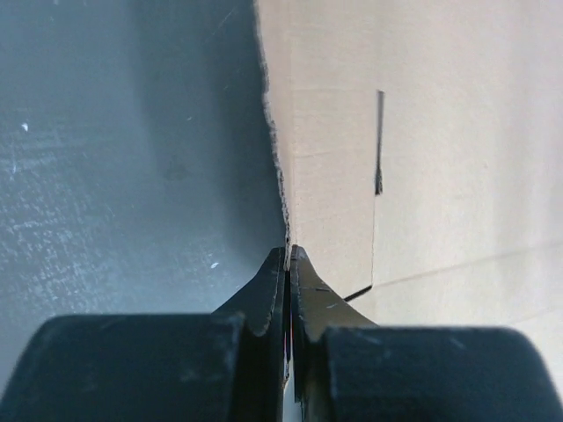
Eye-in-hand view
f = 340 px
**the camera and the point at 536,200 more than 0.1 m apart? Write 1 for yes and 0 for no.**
1

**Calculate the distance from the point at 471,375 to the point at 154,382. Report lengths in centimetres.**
2.8 cm

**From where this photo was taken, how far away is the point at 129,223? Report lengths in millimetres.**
168 mm

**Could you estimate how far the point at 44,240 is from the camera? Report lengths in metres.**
0.158 m

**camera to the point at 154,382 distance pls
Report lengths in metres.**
0.030 m

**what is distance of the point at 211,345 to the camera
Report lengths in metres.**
0.033 m

